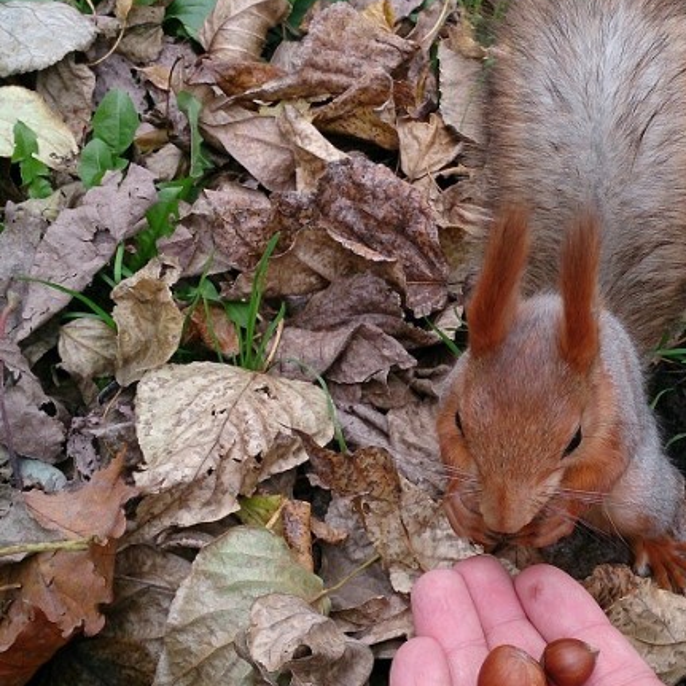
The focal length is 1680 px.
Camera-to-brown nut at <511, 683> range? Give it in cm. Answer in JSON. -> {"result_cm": 47.0}
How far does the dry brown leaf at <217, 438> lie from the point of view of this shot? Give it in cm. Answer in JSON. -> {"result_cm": 54.8}
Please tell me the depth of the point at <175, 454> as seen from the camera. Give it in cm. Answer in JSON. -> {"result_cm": 54.2}
